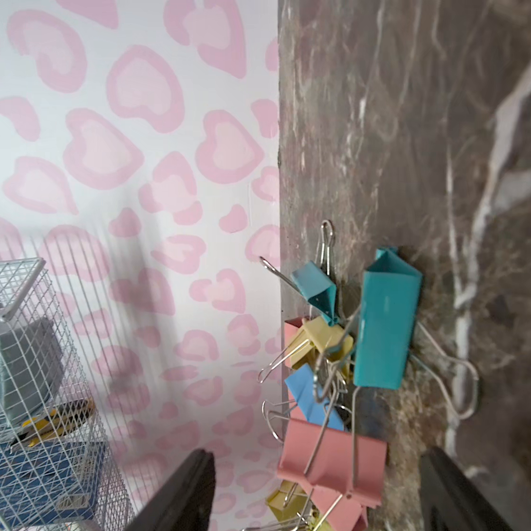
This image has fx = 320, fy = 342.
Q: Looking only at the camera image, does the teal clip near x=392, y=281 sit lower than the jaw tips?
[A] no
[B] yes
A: A
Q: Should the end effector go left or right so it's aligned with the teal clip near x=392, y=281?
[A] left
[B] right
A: B
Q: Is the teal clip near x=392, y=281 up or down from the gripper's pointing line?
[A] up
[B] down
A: A
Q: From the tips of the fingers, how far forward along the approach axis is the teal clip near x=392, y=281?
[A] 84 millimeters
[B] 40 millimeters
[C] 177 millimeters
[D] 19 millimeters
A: B
